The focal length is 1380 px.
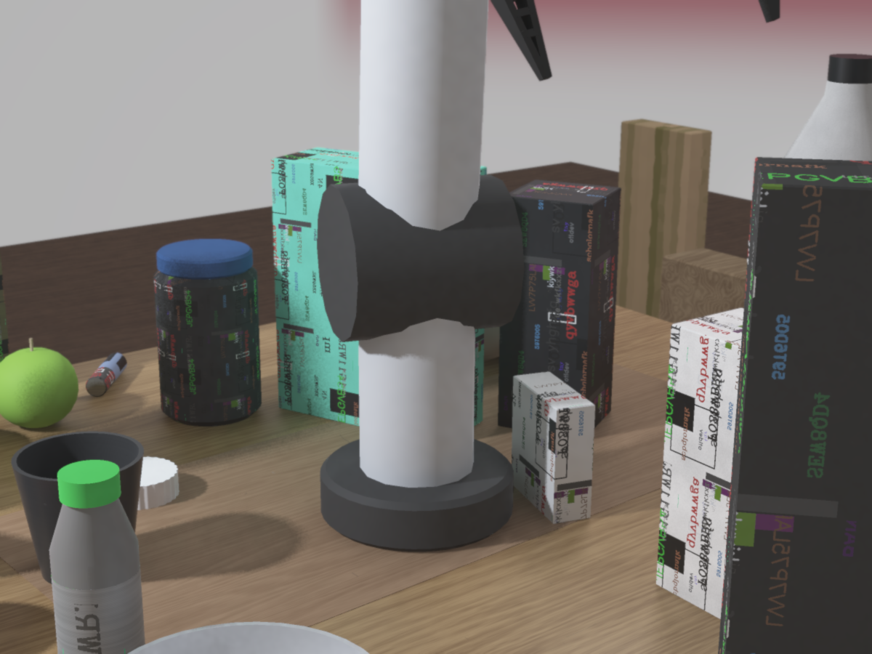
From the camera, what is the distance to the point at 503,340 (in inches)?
42.85

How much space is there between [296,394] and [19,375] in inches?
8.61

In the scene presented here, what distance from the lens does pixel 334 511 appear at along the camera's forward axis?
915 mm

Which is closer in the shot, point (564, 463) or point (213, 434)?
point (564, 463)

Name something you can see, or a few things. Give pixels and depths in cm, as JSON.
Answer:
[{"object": "jar", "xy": [208, 332], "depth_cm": 107.9}, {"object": "box", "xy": [552, 446], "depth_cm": 92.5}]

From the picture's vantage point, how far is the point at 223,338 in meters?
1.085

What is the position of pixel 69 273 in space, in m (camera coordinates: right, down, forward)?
(-1.356, -0.198, 5.099)

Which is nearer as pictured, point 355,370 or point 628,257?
point 355,370

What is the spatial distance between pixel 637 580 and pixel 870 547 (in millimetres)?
313

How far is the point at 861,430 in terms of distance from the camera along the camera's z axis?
54.8cm

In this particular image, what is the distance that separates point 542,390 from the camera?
3.109 ft

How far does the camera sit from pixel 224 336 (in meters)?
1.084

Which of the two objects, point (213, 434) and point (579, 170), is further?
point (579, 170)

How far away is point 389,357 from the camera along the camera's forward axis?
887 mm

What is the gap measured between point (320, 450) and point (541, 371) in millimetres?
183

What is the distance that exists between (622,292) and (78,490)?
394.9 centimetres

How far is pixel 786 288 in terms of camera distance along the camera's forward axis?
21.13 inches

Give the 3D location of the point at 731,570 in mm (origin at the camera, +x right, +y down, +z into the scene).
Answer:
(124, 102, 579)
